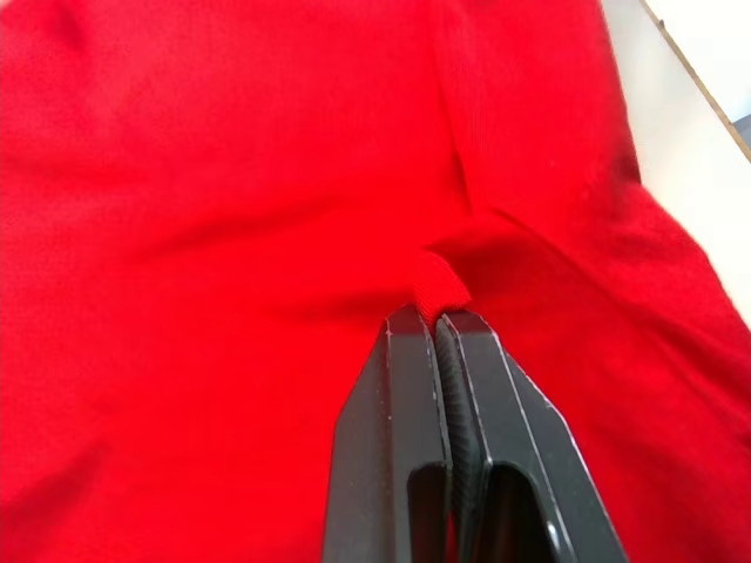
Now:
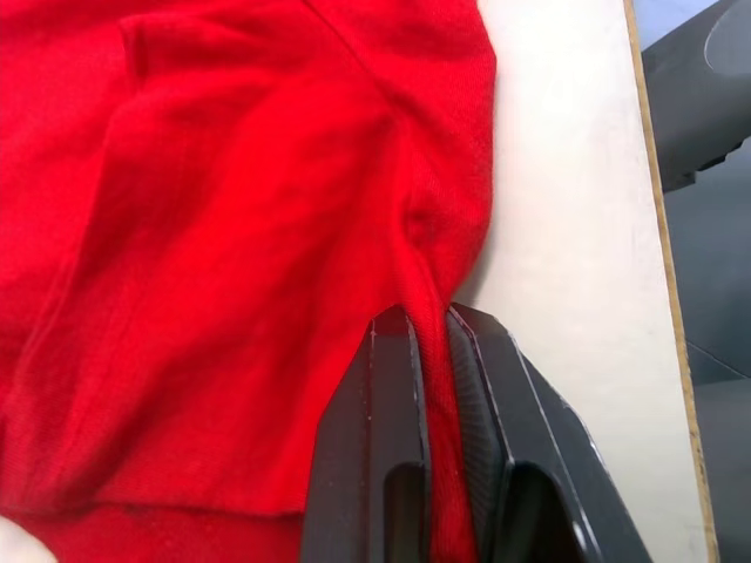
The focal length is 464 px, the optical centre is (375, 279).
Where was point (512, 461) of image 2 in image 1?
on the gripper
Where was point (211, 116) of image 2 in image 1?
hidden
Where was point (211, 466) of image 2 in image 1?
out of view
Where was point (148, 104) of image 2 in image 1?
hidden
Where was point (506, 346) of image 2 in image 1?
on the gripper
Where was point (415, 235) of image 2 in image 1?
moved
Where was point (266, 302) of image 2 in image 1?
out of view
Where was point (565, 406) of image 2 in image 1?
on the gripper
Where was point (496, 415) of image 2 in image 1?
on the gripper
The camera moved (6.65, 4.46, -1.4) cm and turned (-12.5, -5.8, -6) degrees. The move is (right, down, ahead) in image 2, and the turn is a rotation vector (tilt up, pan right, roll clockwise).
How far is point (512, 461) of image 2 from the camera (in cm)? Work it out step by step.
Match in image 1: it moves with the camera, so can't triangulate
Depth ≈ 5.8 cm
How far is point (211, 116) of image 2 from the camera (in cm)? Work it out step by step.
Match in image 1: hidden, so can't triangulate
Depth ≈ 11.6 cm
